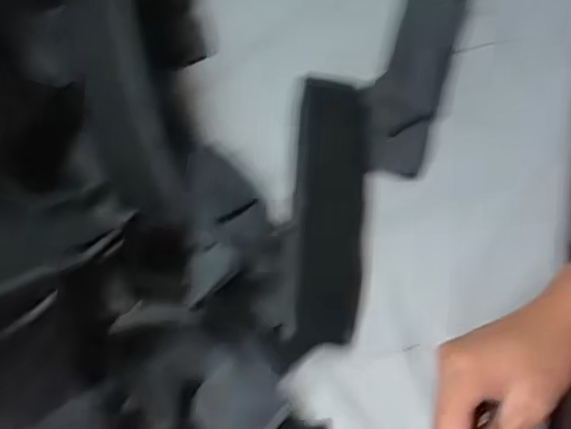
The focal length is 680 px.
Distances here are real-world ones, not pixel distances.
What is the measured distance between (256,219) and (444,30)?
0.197 meters

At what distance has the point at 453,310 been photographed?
0.438 meters

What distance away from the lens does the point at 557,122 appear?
47.4 cm

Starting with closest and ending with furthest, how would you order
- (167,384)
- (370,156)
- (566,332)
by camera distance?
(566,332)
(167,384)
(370,156)

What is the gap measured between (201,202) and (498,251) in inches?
7.81

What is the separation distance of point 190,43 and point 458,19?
0.203 m

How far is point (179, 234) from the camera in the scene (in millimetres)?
422

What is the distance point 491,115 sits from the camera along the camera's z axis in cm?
48.3

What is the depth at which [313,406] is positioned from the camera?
428mm

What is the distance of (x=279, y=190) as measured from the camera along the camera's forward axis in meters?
0.471

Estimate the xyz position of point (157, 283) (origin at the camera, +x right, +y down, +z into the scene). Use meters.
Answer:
(-0.075, 0.041, 0.405)

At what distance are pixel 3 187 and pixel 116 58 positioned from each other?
0.111m

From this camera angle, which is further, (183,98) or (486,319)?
(183,98)

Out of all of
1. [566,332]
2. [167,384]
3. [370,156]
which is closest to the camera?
[566,332]

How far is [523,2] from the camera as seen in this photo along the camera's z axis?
0.512 meters

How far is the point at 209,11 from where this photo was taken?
0.522 metres

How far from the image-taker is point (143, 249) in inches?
16.01

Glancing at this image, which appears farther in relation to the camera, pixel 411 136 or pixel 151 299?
pixel 411 136

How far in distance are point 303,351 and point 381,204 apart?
0.367 ft

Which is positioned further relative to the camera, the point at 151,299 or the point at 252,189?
the point at 252,189

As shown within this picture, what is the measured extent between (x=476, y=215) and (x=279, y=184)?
0.138 metres

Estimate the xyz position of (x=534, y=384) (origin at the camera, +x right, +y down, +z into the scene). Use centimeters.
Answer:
(13.6, 9.3, 35.7)

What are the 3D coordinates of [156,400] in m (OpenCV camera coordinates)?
(-0.077, 0.111, 0.410)
